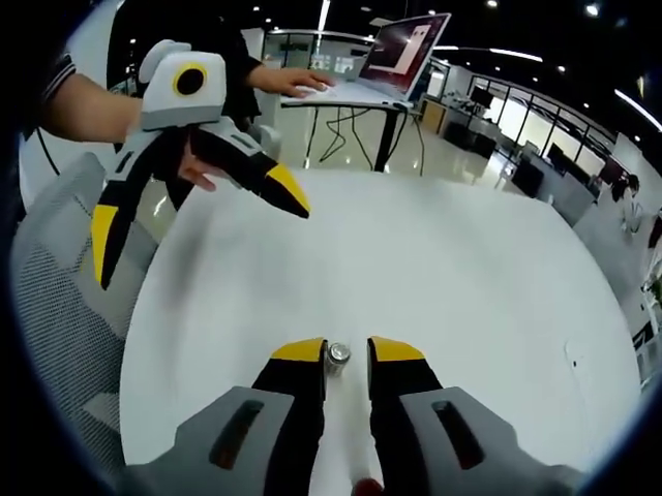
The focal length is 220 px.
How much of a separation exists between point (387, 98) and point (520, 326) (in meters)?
0.466

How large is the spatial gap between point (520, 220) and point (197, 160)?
67.0 centimetres

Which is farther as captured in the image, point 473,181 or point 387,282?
point 473,181

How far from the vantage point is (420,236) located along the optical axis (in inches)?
12.29

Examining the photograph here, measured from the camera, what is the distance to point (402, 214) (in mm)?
346

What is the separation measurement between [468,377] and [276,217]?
310 mm

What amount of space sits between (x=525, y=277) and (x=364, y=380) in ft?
1.093

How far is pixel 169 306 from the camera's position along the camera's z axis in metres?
0.174

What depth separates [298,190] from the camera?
0.173 meters

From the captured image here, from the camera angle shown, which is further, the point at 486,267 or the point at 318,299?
the point at 486,267

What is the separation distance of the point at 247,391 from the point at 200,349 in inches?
5.83

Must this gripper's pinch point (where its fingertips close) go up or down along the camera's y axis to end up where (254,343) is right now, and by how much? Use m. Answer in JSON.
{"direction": "down", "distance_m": 0.026}

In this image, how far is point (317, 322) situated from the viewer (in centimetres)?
19.7

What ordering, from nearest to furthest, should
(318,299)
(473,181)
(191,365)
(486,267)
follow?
(191,365), (318,299), (486,267), (473,181)

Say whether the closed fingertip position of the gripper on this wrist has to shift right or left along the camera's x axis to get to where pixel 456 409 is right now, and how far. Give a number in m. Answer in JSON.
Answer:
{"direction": "right", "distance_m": 0.030}

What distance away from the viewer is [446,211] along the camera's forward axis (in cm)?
37.7

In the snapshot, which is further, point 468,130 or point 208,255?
point 468,130

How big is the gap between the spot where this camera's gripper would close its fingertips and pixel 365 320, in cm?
8.3

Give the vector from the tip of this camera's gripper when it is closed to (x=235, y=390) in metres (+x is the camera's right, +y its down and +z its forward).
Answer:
(-0.038, -0.014, -0.071)

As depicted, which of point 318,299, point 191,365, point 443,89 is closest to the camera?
point 191,365

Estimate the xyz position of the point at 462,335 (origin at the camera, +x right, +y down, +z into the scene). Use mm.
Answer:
(135, 100, 199)

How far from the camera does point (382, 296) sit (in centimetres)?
22.8

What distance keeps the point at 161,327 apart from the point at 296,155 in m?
2.246

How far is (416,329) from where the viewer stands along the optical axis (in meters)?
0.203

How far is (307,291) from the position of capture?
0.723ft

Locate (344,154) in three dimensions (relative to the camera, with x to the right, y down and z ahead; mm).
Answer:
(55, -1011, 2297)

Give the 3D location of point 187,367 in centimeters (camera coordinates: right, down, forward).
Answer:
(-13.7, 11.0, 13.8)
